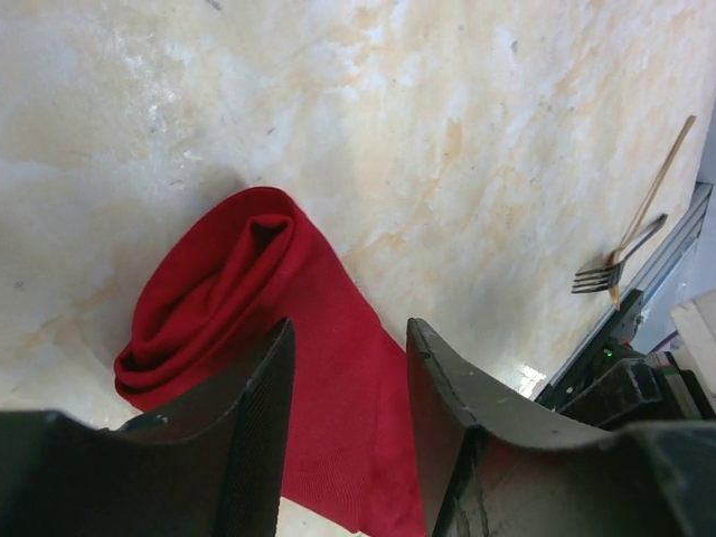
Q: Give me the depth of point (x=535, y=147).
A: I'd estimate 27.7cm.
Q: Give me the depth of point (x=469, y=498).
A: I'd estimate 6.9cm.
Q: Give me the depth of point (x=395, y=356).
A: I'd estimate 22.9cm.
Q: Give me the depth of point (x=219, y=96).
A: I'd estimate 13.9cm.
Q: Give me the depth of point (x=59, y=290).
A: I'd estimate 12.6cm.
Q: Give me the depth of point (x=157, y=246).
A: I'd estimate 14.1cm.
